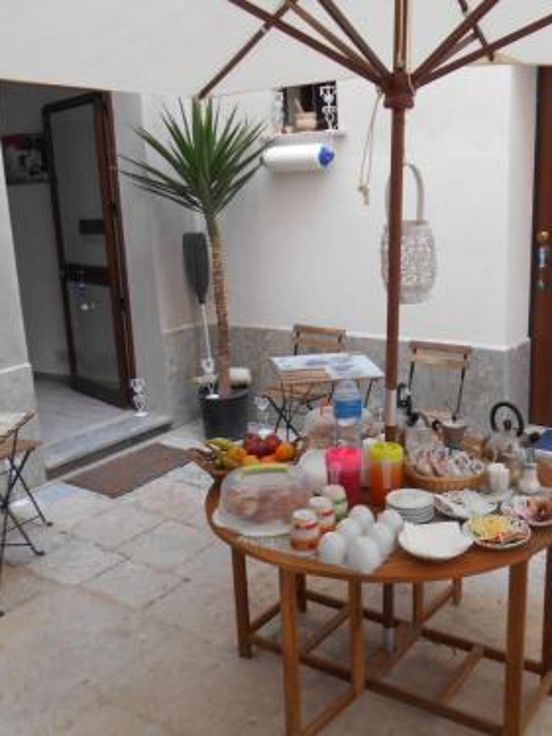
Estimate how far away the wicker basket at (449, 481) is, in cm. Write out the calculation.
Endpoints: (403, 475), (480, 483)
Actual span: about 24.4 cm
Apparent span = sqrt((480 - 403)^2 + (483 - 475)^2) = 77 px
Focal length: about 730 px
Depth = focal length * actual span / apparent span = 730 * 24.4 / 77 = 231.3 cm
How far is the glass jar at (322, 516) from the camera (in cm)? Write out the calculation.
Endpoints: (317, 495), (332, 530)
Actual span: about 10.8 cm
Apparent span = sqrt((332 - 317)^2 + (530 - 495)^2) = 38 px
Depth = focal length * actual span / apparent span = 730 * 10.8 / 38 = 207.5 cm
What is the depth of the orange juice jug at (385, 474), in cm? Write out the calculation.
Endpoints: (381, 440), (381, 506)
Actual span: about 20.9 cm
Apparent span = 506 - 440 = 66 px
Depth = focal length * actual span / apparent span = 730 * 20.9 / 66 = 231.2 cm
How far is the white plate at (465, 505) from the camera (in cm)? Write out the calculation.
Endpoints: (435, 509), (496, 502)
Actual span: about 18.6 cm
Apparent span = sqrt((496 - 435)^2 + (509 - 502)^2) = 61 px
Depth = focal length * actual span / apparent span = 730 * 18.6 / 61 = 222.6 cm
